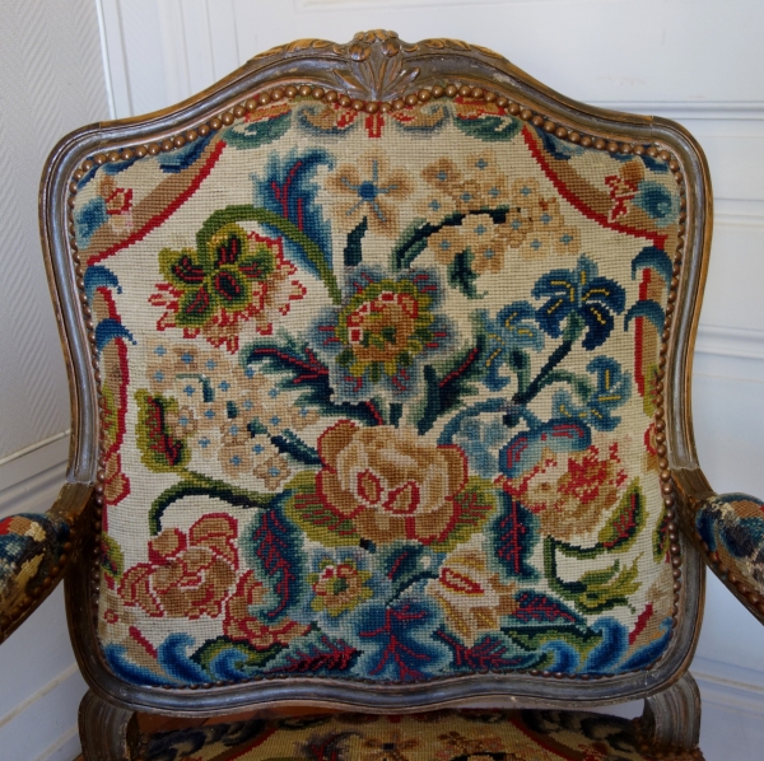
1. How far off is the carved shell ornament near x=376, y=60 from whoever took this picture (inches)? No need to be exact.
40 inches.
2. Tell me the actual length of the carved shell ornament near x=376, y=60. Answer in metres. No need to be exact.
0.21 metres.
